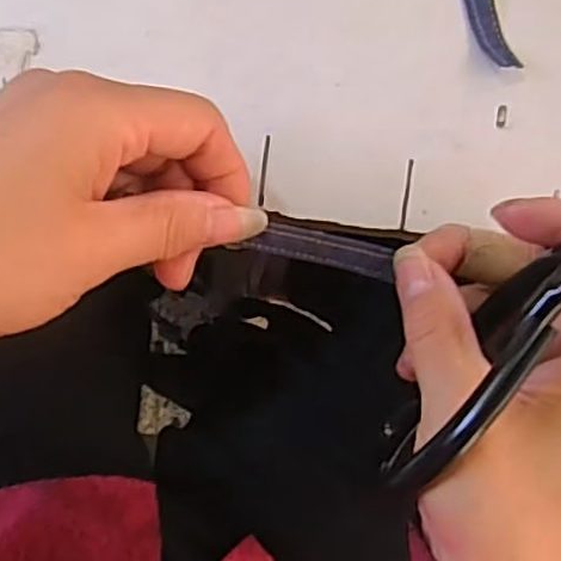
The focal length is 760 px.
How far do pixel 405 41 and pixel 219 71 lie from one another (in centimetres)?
7.3

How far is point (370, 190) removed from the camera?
0.297 m

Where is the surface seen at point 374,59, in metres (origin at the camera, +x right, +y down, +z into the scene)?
(0.036, -0.086, 0.294)

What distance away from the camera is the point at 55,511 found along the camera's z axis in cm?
43.7

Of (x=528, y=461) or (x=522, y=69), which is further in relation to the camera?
(x=522, y=69)

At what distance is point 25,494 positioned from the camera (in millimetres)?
454

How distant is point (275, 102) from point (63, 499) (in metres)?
0.285

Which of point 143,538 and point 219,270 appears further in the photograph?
point 219,270

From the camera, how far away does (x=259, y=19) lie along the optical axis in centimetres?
28.9

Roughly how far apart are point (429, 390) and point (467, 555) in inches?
1.94

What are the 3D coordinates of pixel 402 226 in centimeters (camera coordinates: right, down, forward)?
(4.7, -2.1, 29.8)

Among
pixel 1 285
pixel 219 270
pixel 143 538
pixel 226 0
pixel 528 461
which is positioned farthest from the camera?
pixel 219 270

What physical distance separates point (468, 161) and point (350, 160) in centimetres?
4.6

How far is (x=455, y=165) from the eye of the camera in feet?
0.976

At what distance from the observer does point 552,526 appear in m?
0.229

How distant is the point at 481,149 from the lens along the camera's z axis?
0.298 meters

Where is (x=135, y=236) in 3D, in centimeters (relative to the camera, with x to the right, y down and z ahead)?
(-4.3, -1.3, 22.3)

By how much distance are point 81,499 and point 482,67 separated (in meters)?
0.335

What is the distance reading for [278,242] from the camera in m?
0.256

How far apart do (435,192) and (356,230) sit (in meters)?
0.034

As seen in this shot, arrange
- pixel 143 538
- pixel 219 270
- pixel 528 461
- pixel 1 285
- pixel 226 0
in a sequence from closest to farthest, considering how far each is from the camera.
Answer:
pixel 1 285 < pixel 528 461 < pixel 226 0 < pixel 143 538 < pixel 219 270

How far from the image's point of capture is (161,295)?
1074mm

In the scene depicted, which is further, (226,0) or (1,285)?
(226,0)
